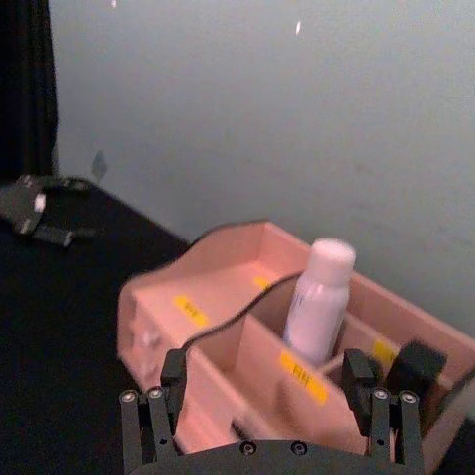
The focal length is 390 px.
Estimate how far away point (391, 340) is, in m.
0.36
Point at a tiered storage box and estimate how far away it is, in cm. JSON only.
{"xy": [229, 346], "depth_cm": 35.1}
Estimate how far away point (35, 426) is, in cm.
33.0
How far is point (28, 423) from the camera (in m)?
0.33
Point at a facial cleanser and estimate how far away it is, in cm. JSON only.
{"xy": [320, 301], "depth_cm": 29.7}
